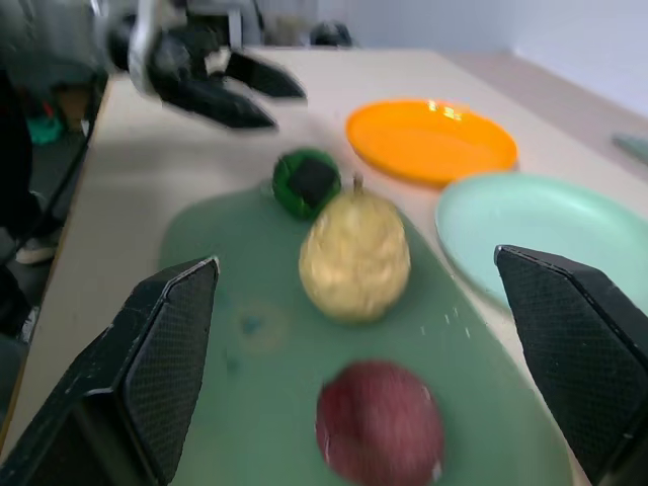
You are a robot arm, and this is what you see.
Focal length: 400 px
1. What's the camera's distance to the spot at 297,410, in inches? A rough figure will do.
8 in.
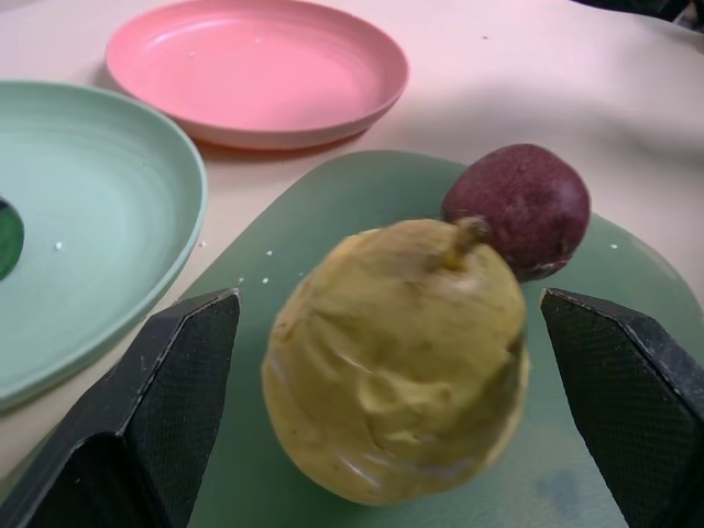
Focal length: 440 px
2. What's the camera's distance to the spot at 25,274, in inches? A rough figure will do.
7 in.
